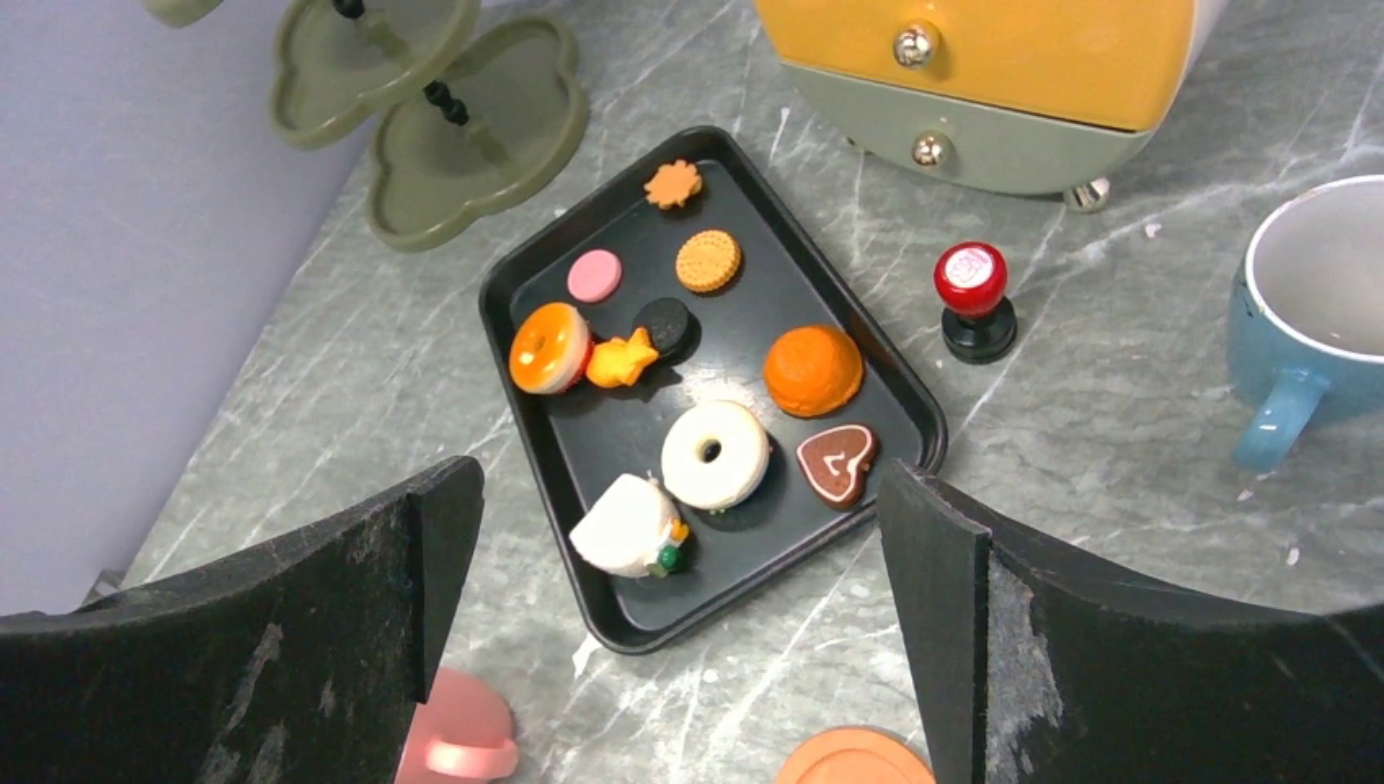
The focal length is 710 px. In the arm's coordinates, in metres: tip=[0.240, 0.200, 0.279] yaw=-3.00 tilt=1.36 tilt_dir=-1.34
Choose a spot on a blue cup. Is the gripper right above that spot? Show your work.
Blue cup: at (1295, 350)
Going straight down, the gripper lands at: (896, 641)
Error right in the image ≈ 0.178 m
Error up in the image ≈ 0.084 m
Image right, in the arm's axes = (cos(yaw), sin(yaw)) = (cos(-3.00), sin(-3.00)) = (-0.990, -0.141)
Image up, in the arm's axes = (-sin(yaw), cos(yaw)) = (0.141, -0.990)
Move = error right × image right + error up × image up = 0.178 × (-0.990, -0.141) + 0.084 × (0.141, -0.990) = (-0.164, -0.108) m
Goal = tip + move = (0.240, 0.200) + (-0.164, -0.108) = (0.076, 0.092) m
Length of the move = √((-0.164)² + (-0.108)²) = 0.196 m
Lined up (within 0.02 m)? 0.196 ≥ 0.02, so no
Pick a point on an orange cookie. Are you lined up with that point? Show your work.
Orange cookie: at (709, 257)
Going straight down, the gripper lands at: (896, 641)
Error right in the image ≈ -0.098 m
Error up in the image ≈ 0.265 m
Image right, in the arm's axes = (cos(yaw), sin(yaw)) = (cos(-3.00), sin(-3.00)) = (-0.990, -0.141)
Image up, in the arm's axes = (-sin(yaw), cos(yaw)) = (0.141, -0.990)
Move = error right × image right + error up × image up = -0.098 × (-0.990, -0.141) + 0.265 × (0.141, -0.990) = (0.134, -0.249) m
Goal = tip + move = (0.240, 0.200) + (0.134, -0.249) = (0.374, -0.049) m
Length of the move = √(0.134² + (-0.249)²) = 0.283 m
Lined up (within 0.02 m)? 0.283 ≥ 0.02, so no
